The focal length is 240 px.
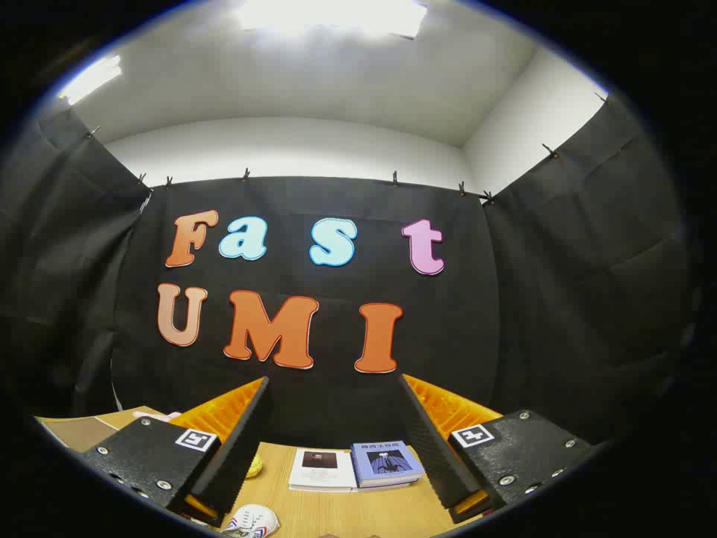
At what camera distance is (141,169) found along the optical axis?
1.557m

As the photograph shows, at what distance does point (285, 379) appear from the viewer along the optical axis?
0.780 metres

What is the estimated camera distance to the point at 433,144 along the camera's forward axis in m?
2.104

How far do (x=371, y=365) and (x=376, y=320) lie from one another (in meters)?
0.192

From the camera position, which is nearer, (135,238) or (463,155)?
(135,238)

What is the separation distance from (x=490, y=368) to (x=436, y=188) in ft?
3.391

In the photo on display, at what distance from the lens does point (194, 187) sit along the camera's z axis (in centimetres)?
118.3

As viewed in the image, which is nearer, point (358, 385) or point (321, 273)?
point (358, 385)

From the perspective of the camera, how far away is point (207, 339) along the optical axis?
82.3cm

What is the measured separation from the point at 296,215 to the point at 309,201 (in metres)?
0.112

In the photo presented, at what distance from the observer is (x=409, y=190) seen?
119.0 cm

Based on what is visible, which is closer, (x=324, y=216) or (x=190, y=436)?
(x=190, y=436)

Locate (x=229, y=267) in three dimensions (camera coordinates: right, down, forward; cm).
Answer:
(-55.6, -1.0, 96.0)

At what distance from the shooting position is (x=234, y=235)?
1027 millimetres

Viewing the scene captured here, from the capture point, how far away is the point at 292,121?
2000 millimetres

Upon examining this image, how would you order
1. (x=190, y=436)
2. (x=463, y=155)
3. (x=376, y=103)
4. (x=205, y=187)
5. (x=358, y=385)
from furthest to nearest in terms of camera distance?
(x=463, y=155), (x=376, y=103), (x=205, y=187), (x=358, y=385), (x=190, y=436)

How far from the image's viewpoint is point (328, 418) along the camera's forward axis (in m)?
0.724

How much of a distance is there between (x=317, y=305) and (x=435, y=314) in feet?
1.508

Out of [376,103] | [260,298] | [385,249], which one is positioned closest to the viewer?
[260,298]

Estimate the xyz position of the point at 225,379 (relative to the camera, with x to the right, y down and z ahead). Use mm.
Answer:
(-509, 493, 764)

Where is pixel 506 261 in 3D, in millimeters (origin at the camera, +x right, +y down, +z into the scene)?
(678, -44, 974)

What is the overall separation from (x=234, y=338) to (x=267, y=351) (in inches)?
5.90

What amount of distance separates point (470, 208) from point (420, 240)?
41.0cm
